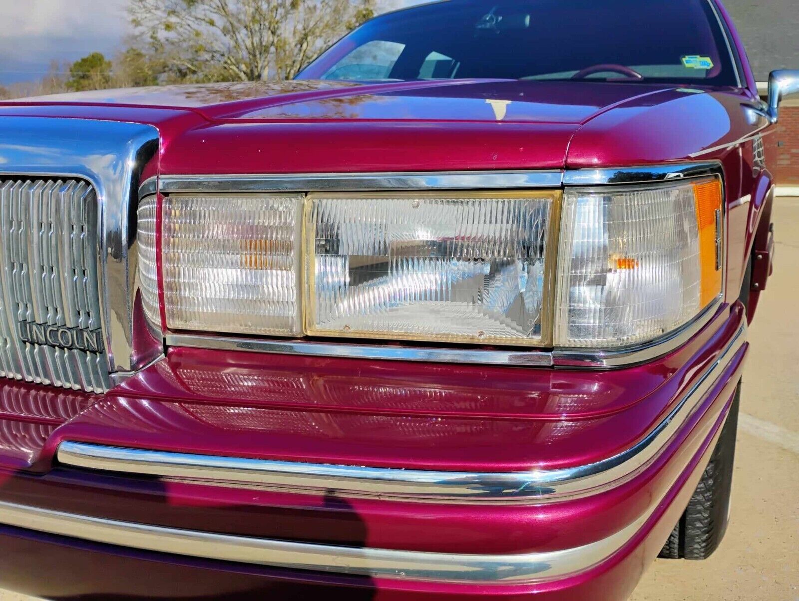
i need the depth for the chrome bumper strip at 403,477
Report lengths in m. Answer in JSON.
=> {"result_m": 1.11}
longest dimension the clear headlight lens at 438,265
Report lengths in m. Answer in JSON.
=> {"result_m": 0.63}
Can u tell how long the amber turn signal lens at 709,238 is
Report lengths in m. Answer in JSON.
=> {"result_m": 0.14}
